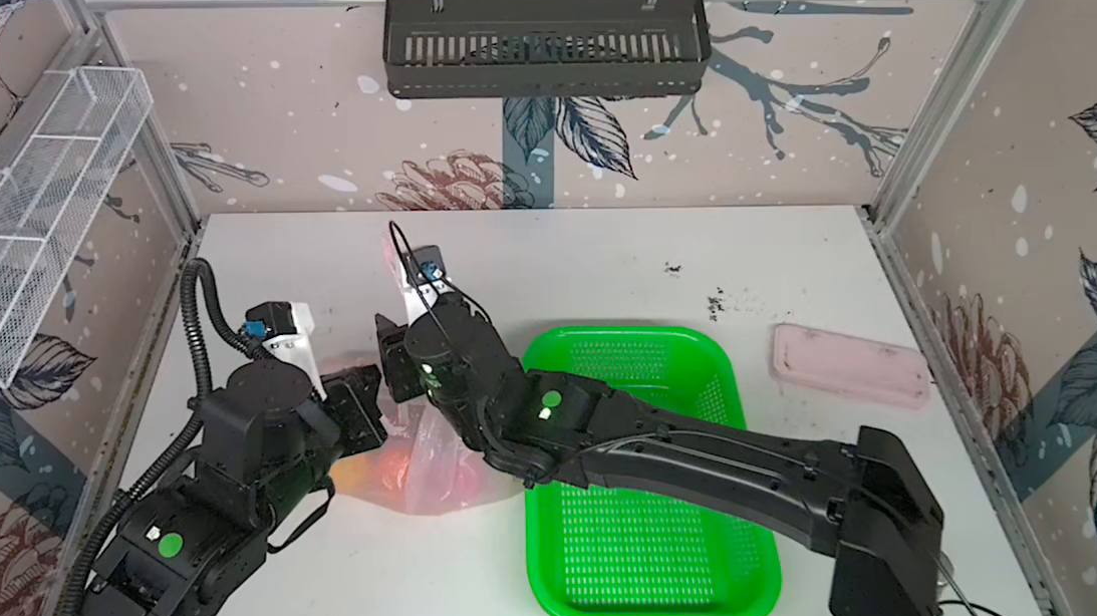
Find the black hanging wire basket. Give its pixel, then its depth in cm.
(427, 55), 96.3 cm
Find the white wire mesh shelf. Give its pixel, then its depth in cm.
(64, 159), 88.9 cm
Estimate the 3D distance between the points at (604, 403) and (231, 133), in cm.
86.4
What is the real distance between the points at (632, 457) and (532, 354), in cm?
45.2
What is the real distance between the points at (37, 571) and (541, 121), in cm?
91.9
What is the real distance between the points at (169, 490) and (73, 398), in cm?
56.9
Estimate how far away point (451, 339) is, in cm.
55.5
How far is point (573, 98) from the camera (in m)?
1.139
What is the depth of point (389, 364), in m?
0.664
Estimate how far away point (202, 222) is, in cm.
127.9
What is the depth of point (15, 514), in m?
0.847
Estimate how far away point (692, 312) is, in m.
1.116
